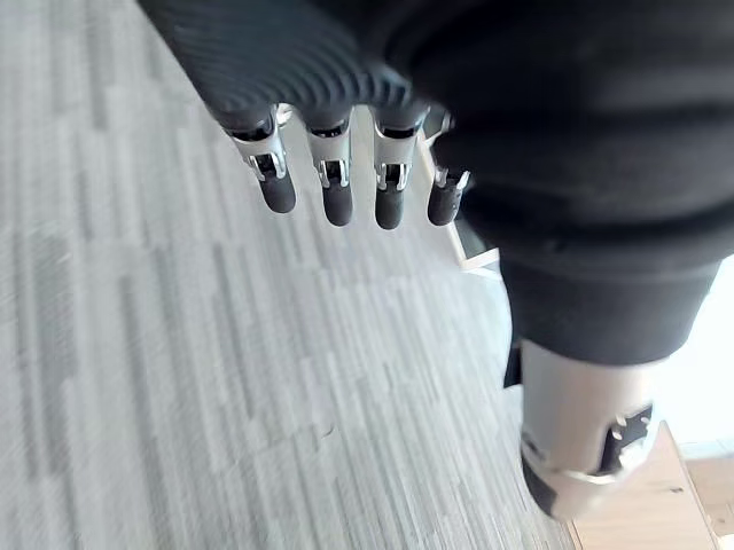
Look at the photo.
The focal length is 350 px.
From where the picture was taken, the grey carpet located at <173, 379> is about 66.1 centimetres away.
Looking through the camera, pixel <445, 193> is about 14.2 centimetres away.
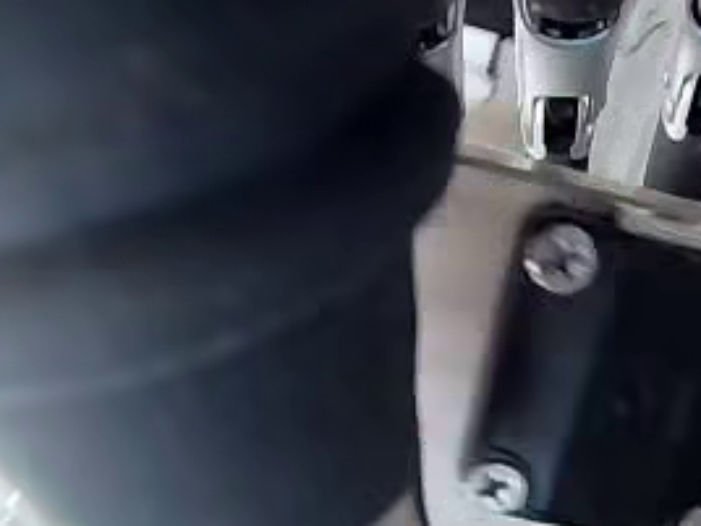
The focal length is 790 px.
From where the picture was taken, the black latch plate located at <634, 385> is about 12.6 centimetres away.
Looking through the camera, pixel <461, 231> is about 13.3 centimetres away.
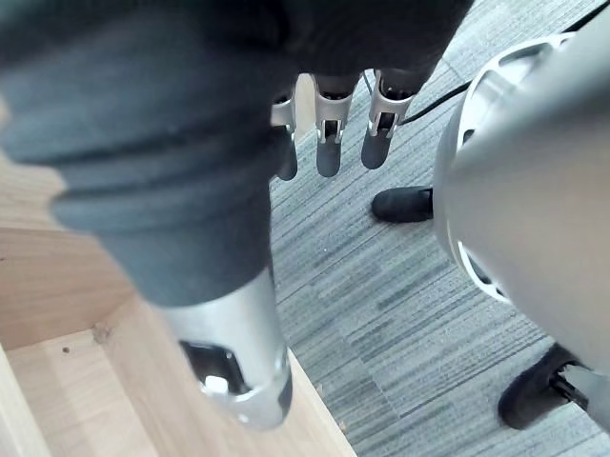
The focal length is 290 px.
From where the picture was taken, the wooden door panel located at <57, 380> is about 53.7 centimetres away.
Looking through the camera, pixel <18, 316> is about 43.3 centimetres away.
